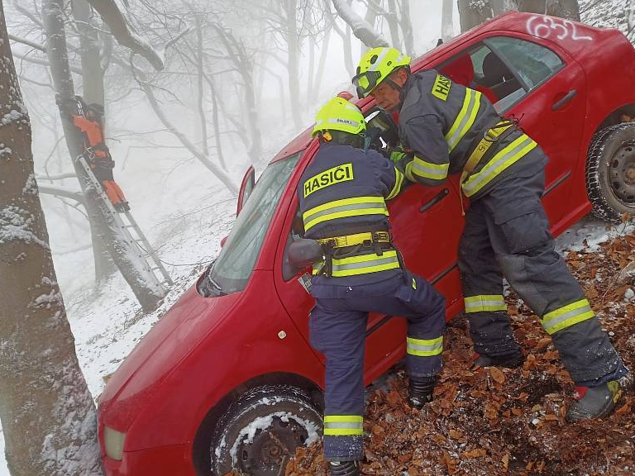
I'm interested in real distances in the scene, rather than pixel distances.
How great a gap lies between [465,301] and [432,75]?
148 cm

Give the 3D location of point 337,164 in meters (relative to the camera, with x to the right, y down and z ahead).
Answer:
(0.12, -0.42, 2.38)

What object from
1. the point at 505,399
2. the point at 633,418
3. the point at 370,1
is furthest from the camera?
the point at 370,1

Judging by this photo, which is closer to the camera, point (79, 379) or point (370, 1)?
point (79, 379)

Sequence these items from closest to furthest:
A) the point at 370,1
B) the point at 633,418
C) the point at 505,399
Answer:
the point at 633,418 → the point at 505,399 → the point at 370,1

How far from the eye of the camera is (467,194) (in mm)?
2616

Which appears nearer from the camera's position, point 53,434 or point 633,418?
point 633,418

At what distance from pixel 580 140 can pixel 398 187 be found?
5.31ft

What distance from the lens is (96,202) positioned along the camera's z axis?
699cm

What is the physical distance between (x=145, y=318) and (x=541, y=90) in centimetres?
650

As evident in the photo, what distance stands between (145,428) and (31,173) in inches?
65.7

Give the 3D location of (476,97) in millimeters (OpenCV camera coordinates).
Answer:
(978, -861, 2567)

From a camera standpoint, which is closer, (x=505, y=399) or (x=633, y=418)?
(x=633, y=418)

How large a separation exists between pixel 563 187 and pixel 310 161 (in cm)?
191

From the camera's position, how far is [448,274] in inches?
114

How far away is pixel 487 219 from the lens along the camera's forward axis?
2.58 meters

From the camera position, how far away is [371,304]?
234 centimetres

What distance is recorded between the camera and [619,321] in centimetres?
257

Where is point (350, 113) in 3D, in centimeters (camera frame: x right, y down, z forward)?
(20, -74, 248)

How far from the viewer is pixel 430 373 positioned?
8.49ft

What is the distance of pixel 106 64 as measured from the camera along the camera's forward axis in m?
10.7

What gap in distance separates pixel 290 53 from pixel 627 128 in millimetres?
19986

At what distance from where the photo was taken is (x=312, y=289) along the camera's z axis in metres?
2.42
